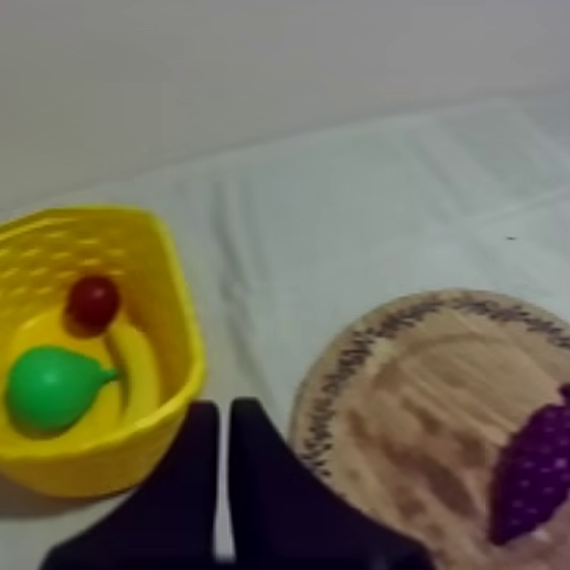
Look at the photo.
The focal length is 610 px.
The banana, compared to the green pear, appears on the right side in the image.
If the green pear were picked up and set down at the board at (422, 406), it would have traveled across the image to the right.
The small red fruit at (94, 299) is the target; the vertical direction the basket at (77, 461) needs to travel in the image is up.
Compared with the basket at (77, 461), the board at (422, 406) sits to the right in the photo.
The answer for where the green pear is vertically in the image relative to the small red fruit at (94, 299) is down.
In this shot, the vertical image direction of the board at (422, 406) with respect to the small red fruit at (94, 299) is down.
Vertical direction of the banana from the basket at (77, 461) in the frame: up
